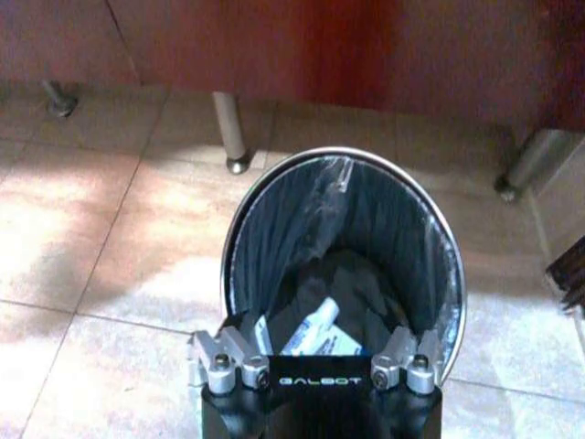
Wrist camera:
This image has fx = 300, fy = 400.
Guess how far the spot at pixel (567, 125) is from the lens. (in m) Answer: 0.457 m
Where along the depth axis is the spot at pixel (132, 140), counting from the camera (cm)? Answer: 74.1 cm
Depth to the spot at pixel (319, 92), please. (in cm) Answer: 47.8 cm
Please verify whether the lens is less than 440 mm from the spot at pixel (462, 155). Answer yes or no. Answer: no
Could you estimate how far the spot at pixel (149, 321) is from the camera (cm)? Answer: 55.2 cm
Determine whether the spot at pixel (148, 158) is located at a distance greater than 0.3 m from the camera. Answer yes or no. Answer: yes
